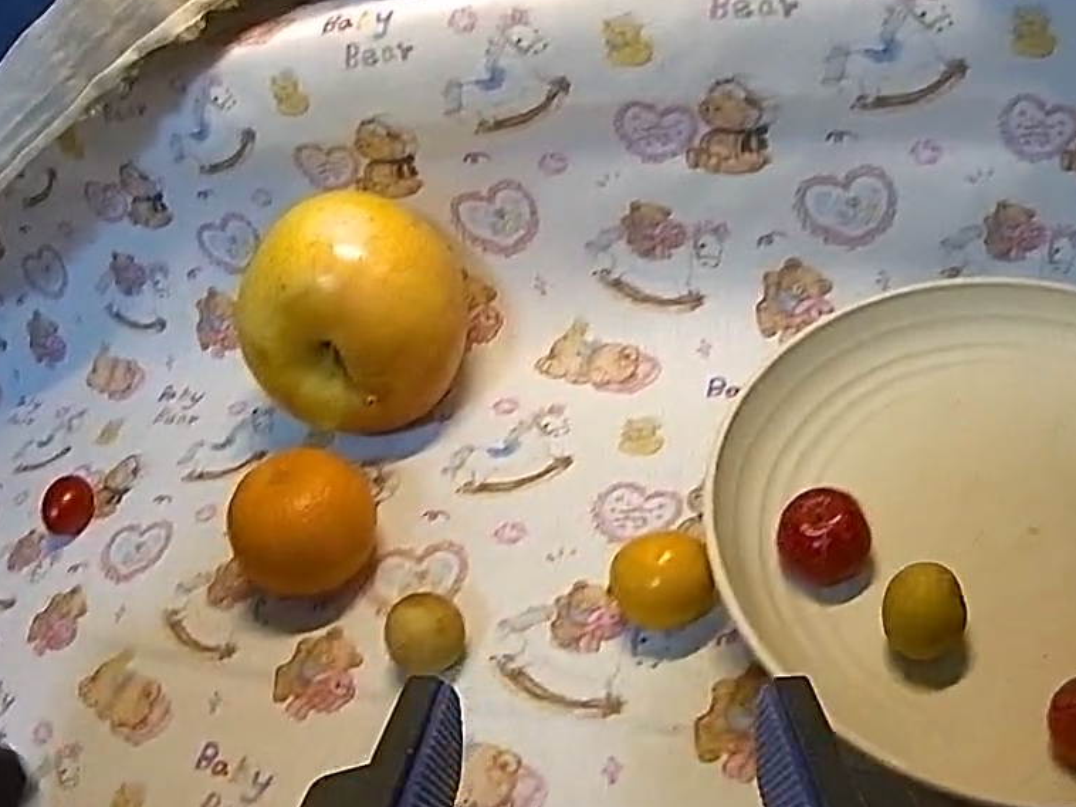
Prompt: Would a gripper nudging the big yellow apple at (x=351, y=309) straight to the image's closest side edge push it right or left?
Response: left

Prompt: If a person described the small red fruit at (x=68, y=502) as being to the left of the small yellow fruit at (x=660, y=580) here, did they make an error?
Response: no

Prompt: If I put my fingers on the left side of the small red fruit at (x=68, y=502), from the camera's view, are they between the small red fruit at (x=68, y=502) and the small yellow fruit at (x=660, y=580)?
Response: no

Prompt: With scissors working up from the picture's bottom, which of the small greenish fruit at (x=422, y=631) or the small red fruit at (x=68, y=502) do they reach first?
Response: the small greenish fruit

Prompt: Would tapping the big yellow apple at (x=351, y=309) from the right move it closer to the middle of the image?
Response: no

